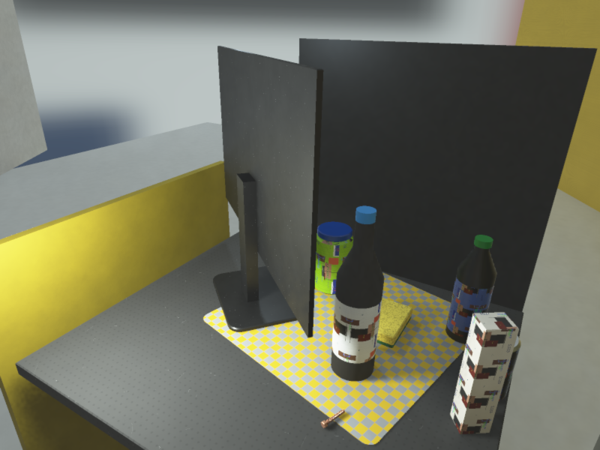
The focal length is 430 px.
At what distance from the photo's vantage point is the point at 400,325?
2.719ft

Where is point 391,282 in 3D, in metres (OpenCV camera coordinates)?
(0.217, 0.136, 1.020)

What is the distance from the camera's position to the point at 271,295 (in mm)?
942

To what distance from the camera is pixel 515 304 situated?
1275 millimetres

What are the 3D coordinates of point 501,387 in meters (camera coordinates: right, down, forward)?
(0.284, 0.229, 0.605)

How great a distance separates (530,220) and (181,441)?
1.025 meters

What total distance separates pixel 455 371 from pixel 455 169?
2.125ft

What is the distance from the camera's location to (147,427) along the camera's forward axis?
64.1cm

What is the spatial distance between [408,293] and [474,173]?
0.446 meters

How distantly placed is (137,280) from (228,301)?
0.866 ft

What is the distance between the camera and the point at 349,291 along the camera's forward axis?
0.662 m

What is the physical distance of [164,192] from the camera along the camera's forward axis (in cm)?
104.3

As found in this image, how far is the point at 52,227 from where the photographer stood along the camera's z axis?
0.817m

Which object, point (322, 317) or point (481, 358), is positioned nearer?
point (481, 358)

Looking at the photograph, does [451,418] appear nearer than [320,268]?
Yes

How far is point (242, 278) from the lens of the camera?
3.074 ft

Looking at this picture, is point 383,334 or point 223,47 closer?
point 383,334
